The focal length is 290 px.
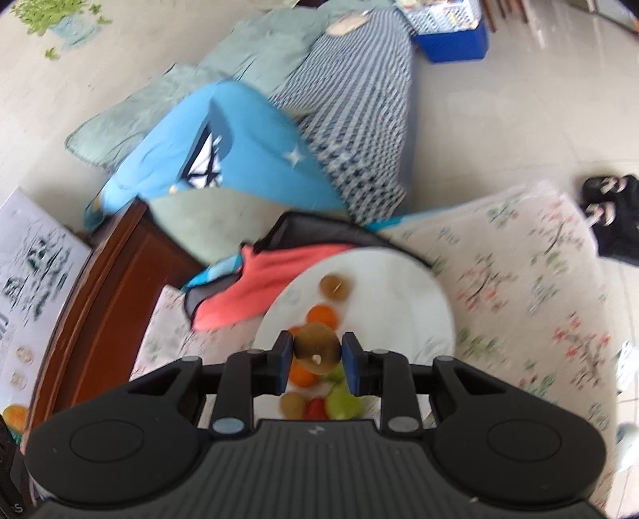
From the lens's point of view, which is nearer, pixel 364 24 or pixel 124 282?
pixel 124 282

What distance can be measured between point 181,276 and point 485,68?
1499 millimetres

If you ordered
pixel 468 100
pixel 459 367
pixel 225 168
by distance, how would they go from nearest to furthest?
1. pixel 459 367
2. pixel 225 168
3. pixel 468 100

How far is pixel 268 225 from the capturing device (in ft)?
1.333

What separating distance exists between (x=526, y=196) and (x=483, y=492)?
0.299 m

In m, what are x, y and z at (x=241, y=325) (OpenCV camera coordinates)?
(-0.094, 0.072, 0.369)

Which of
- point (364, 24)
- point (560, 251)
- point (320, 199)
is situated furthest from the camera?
point (364, 24)

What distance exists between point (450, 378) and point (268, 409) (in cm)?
22.6

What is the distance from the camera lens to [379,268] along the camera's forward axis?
0.276m

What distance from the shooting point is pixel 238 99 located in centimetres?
27.2

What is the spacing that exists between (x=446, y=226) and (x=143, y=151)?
396mm

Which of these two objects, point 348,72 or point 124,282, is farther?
point 348,72

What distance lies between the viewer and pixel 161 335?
424 millimetres

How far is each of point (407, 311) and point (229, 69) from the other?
3.452 ft

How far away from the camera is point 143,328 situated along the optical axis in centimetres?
43.0

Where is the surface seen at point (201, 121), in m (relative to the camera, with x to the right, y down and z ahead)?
(-0.126, -0.164, 0.284)

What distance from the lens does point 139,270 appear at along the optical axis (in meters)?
0.441

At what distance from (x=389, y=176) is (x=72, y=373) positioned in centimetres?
62.0

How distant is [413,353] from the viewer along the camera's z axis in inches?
8.59

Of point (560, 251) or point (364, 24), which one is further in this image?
point (364, 24)

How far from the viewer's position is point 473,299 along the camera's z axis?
0.226 metres

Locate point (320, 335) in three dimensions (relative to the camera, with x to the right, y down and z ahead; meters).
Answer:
(0.003, 0.031, 0.138)

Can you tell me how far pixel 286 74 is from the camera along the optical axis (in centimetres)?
93.6
